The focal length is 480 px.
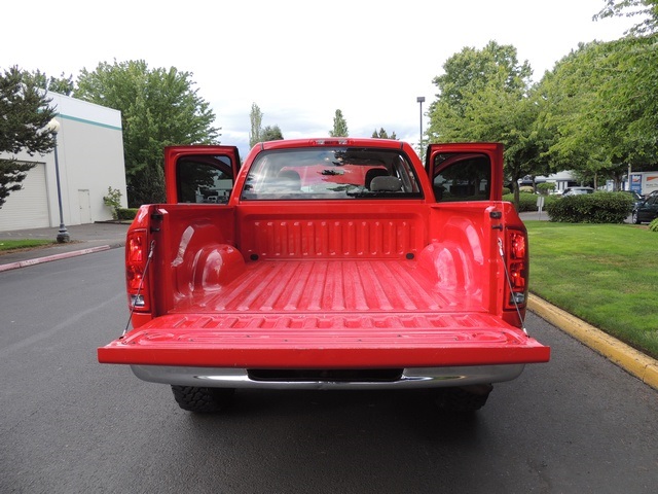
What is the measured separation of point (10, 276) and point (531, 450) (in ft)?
36.0

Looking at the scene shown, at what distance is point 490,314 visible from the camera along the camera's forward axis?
2676 millimetres

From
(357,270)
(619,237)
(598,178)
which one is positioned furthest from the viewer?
(598,178)

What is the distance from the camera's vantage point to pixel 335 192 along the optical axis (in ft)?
14.6

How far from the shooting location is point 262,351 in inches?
85.8

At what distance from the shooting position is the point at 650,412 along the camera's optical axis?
336cm

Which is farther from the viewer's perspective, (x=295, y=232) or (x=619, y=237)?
(x=619, y=237)

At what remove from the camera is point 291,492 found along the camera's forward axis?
246 centimetres

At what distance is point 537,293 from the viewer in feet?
21.8

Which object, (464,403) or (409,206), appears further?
(409,206)

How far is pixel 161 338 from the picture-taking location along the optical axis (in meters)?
2.35

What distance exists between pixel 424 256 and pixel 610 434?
68.6 inches

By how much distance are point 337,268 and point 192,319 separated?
161 centimetres

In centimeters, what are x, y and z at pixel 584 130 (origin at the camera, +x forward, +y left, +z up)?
(902, -483, 220)

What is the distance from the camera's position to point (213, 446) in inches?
116

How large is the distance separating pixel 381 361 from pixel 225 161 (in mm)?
3346

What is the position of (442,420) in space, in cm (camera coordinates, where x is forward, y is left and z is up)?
(325, -77, -118)

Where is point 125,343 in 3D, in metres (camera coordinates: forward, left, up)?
(2.30, 0.98, -0.46)

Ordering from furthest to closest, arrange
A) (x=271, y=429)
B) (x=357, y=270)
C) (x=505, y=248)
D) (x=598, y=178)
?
(x=598, y=178), (x=357, y=270), (x=271, y=429), (x=505, y=248)

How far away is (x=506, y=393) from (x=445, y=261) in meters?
1.25

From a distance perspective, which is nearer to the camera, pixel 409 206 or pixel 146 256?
pixel 146 256

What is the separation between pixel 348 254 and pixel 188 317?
188 centimetres

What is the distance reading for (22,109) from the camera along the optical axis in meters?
12.8
